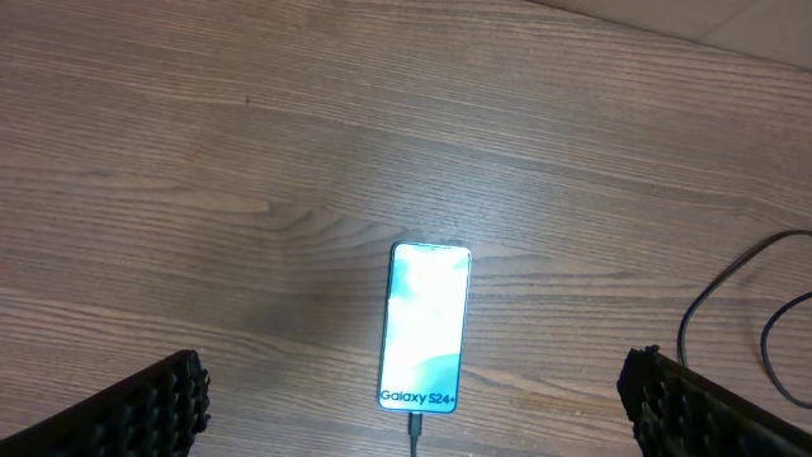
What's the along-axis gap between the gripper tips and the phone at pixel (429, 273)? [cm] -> 26.3 cm
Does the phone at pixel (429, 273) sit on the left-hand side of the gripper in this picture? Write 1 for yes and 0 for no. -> 0
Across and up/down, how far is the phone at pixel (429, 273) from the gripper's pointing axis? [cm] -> right 2.0 cm, down 13.8 cm
